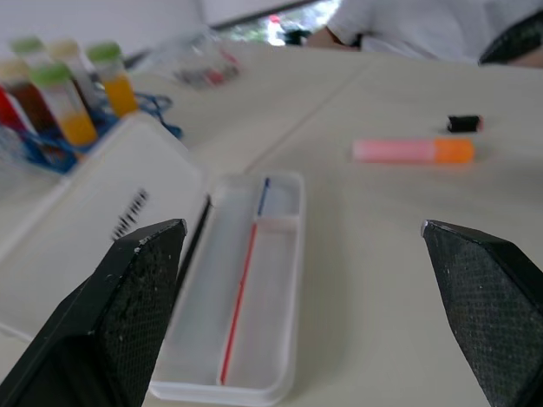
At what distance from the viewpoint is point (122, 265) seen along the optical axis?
0.068 m

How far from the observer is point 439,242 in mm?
92

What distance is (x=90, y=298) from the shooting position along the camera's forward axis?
0.061 metres

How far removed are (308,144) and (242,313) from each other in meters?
0.229

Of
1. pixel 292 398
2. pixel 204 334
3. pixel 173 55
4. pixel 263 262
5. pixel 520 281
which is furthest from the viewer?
pixel 173 55

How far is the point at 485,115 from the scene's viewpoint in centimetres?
40.8

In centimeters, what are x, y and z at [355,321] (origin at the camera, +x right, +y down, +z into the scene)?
(5.2, 7.4, 21.4)

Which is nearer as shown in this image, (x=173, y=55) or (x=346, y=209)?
(x=346, y=209)

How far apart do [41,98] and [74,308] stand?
1.274 feet

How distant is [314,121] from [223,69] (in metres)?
0.223

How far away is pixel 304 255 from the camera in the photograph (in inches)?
10.27

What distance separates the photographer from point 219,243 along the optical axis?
0.895 feet

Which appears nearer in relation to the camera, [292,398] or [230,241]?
[292,398]

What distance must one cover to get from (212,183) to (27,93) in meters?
0.217

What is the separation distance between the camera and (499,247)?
73 millimetres

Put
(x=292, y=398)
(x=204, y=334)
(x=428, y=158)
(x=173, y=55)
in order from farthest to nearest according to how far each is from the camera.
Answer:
1. (x=173, y=55)
2. (x=428, y=158)
3. (x=204, y=334)
4. (x=292, y=398)

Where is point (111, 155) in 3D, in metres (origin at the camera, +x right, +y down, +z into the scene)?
(-0.111, -0.033, 0.238)

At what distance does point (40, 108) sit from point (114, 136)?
0.602 feet

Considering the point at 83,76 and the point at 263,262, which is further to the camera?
the point at 83,76

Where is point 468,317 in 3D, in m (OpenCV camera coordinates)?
(0.046, 0.027, 0.079)

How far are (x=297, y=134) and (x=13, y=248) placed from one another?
31.1 cm

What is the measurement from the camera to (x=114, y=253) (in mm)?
72

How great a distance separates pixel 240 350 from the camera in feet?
0.666
